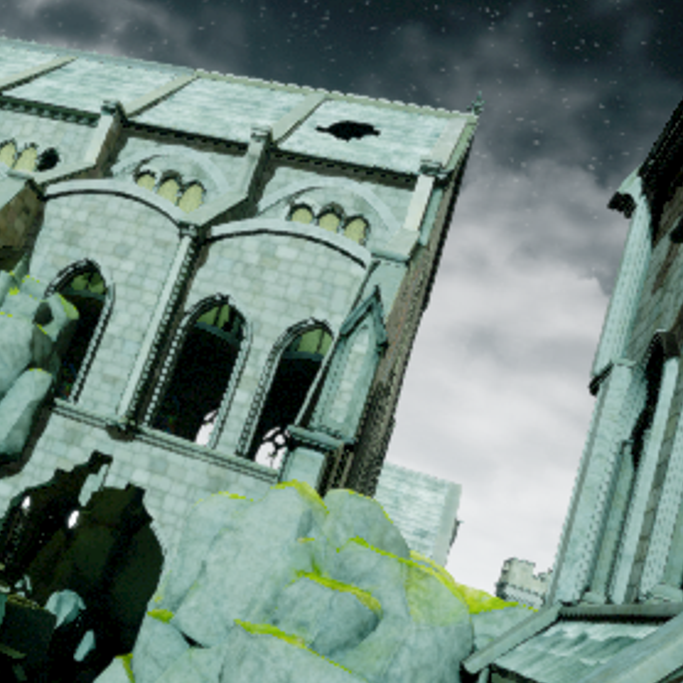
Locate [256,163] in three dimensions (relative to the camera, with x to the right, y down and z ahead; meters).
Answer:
(-3.11, -6.08, 27.34)

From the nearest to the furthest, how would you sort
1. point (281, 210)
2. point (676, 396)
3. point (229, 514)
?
point (676, 396) < point (229, 514) < point (281, 210)

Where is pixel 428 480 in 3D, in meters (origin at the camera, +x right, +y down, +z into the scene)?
(5.21, 9.22, 53.66)

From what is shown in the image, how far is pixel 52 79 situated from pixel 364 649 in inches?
1126

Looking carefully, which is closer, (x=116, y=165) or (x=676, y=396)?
(x=676, y=396)

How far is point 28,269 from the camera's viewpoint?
2366cm

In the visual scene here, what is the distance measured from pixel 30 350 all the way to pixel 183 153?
34.6ft

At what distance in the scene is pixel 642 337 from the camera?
1499 cm

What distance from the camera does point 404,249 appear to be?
79.2 ft

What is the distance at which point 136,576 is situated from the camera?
33.0 meters

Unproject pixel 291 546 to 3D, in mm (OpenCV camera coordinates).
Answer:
(-1048, 3940, 14991)

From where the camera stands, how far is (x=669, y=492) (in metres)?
10.5

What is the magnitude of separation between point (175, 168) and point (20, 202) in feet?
22.3

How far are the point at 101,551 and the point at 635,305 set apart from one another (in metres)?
25.3

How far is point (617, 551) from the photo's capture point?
12.4 meters

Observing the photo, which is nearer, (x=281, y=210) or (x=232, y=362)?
(x=281, y=210)

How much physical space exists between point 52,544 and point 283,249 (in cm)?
1951

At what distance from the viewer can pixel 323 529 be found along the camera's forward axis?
1549cm

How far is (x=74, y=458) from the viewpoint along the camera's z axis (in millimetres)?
21417

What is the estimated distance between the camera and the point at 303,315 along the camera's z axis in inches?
903

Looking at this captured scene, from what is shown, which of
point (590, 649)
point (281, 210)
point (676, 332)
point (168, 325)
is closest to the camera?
point (590, 649)

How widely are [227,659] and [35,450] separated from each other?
35.8 ft
